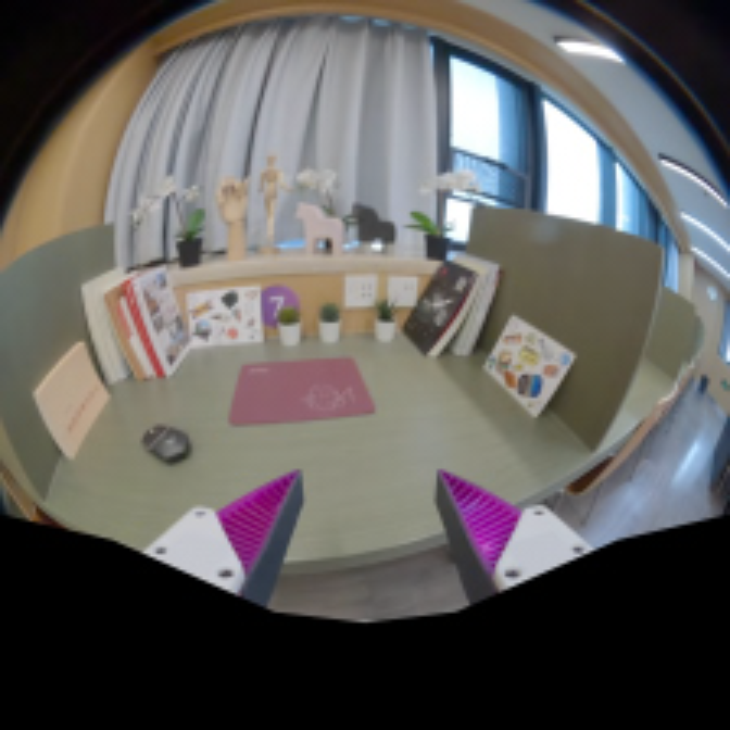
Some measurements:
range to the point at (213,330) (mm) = 694
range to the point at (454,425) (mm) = 480
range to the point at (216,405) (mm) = 487
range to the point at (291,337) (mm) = 714
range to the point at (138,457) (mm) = 339
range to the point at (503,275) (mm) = 631
